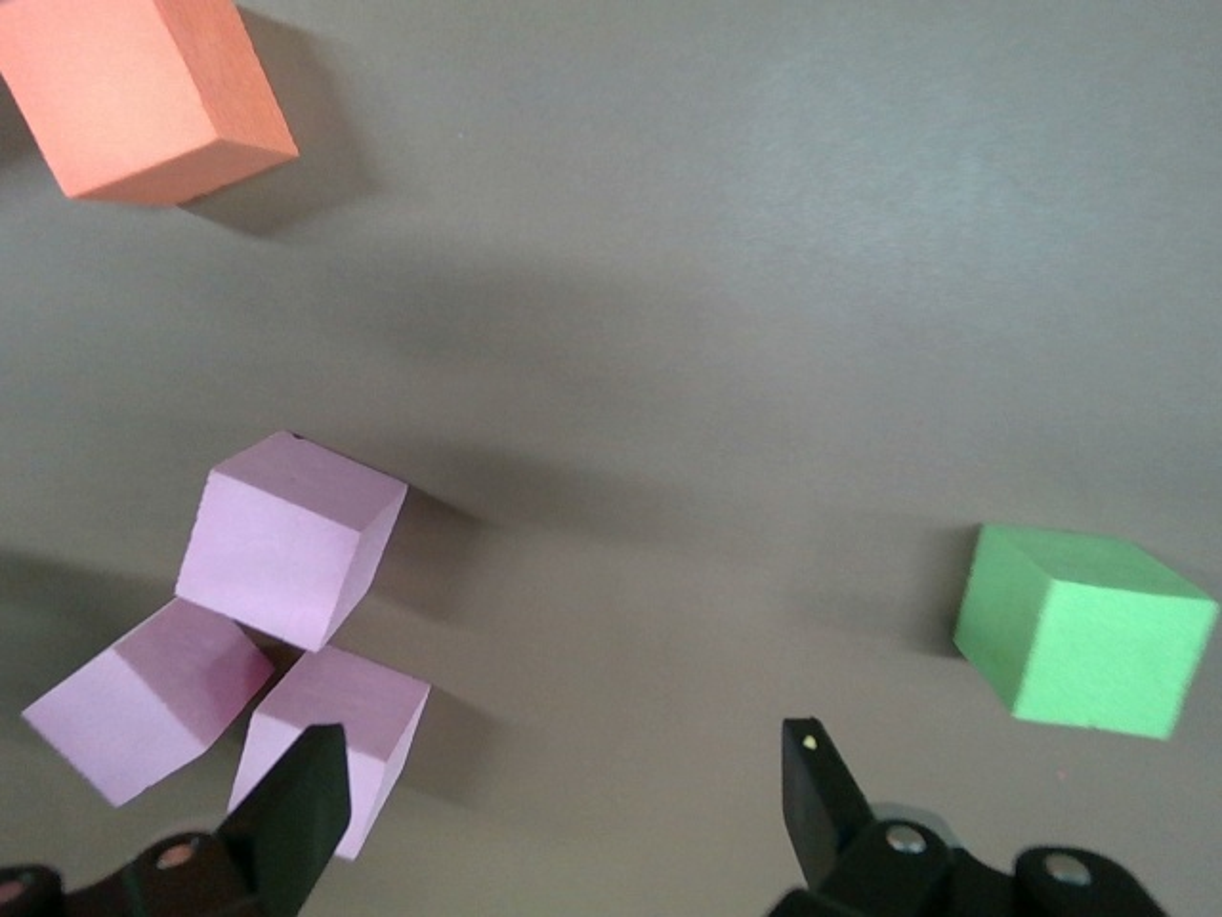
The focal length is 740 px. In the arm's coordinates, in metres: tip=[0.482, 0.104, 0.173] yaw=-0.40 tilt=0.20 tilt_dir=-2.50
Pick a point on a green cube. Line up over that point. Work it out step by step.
Green cube: pixel (1083, 629)
Spot straight below the gripper: (626, 483)
Gap right in the picture ~ 0.176 m
Gap up in the picture ~ -0.035 m
Picture right, in the arm's axes = (cos(yaw), sin(yaw)) = (cos(-0.40), sin(-0.40)) = (0.921, -0.389)
Picture up, in the arm's axes = (-sin(yaw), cos(yaw)) = (0.389, 0.921)
Move = gap right * picture right + gap up * picture up = 0.176 * (0.921, -0.389) + (-0.035) * (0.389, 0.921) = (0.148, -0.101) m
New position = tip + move = (0.482, 0.104) + (0.148, -0.101) = (0.630, 0.003) m
Distance to move = sqrt(0.148**2 + (-0.101)**2) = 0.179 m
Lined up already (within 0.02 m)? 0.179 >= 0.02, so no
